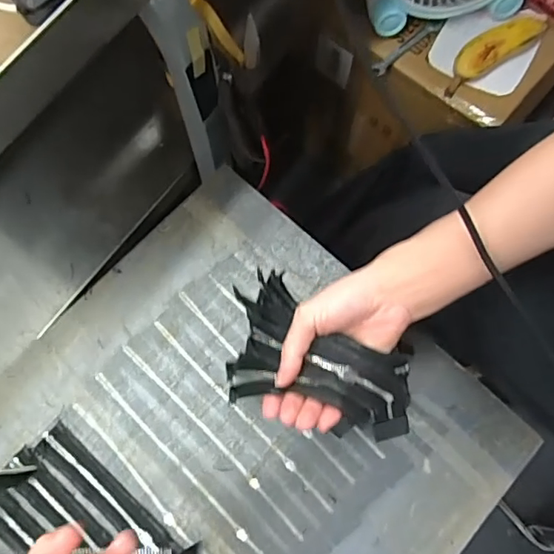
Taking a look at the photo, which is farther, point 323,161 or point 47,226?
point 323,161

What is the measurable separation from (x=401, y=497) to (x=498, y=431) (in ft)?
0.396

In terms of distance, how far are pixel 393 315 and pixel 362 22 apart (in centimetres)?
51.5

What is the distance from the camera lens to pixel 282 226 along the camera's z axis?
61.4 cm

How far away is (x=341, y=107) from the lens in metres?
0.920

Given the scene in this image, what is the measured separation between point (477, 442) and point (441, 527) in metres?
0.091

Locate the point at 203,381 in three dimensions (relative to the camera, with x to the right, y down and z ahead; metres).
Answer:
(-0.078, 0.110, 0.565)

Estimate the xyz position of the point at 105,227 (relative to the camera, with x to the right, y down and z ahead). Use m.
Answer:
(-0.240, -0.069, 0.753)

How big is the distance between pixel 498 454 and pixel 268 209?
0.355m

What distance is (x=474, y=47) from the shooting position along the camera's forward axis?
0.677m

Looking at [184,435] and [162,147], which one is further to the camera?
[162,147]

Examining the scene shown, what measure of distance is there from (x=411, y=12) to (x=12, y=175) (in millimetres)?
586

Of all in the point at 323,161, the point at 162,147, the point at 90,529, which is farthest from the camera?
the point at 323,161

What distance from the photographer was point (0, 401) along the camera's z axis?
551mm

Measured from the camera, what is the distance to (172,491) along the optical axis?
21.12 inches

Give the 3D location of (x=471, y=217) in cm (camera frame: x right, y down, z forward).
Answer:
(14.2, -4.3, 39.4)

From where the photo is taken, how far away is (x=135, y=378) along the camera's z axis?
1.853 feet

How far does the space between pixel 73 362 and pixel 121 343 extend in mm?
52

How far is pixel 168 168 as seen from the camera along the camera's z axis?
2.628 feet

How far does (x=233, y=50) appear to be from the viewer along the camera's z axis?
2.203ft

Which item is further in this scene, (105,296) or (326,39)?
(326,39)

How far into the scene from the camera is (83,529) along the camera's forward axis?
0.528 m

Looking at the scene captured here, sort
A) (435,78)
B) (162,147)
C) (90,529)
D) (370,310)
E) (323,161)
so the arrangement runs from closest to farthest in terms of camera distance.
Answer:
(370,310) < (90,529) < (435,78) < (162,147) < (323,161)
